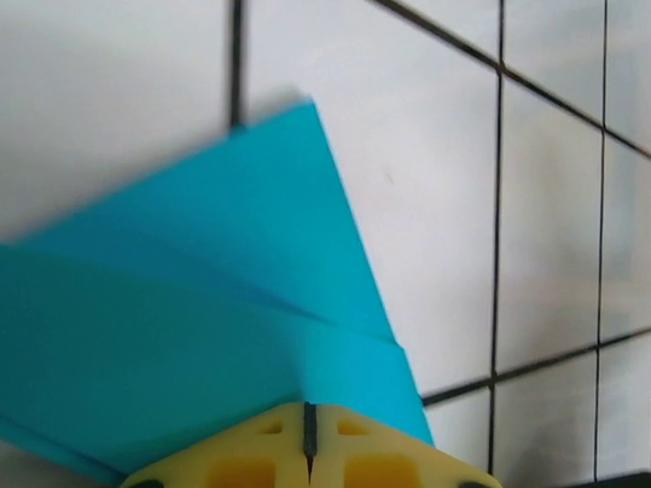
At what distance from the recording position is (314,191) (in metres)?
0.10

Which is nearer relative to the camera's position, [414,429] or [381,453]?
[381,453]

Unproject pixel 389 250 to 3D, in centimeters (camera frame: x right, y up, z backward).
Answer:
(1.5, -0.2, -11.7)

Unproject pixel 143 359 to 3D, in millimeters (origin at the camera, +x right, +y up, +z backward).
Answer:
(-28, -18, -72)

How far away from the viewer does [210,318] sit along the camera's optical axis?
0.264 feet

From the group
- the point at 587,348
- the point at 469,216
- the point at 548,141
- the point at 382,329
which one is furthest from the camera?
the point at 587,348

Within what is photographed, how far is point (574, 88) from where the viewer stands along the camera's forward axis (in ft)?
0.66

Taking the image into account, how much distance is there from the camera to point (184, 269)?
0.08 metres

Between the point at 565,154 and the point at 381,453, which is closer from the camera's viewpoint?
the point at 381,453

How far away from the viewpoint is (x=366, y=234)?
11.1 cm

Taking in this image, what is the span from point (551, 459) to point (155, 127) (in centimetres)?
19.0

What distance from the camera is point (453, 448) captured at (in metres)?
0.14

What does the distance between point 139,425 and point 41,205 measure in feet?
0.12

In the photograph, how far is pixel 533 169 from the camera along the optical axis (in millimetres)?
173

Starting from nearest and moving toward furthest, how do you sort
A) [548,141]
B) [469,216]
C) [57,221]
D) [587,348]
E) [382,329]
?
[57,221]
[382,329]
[469,216]
[548,141]
[587,348]

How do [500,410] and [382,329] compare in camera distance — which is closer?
[382,329]

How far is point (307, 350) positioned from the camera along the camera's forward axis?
96mm

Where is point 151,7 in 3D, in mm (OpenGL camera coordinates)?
(-28, 38, -75)

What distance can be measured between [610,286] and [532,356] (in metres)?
0.09

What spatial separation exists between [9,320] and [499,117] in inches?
5.73

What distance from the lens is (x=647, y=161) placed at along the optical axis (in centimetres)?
27.9

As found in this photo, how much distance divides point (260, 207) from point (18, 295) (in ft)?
0.14

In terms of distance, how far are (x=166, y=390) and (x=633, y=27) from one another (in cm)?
29.6
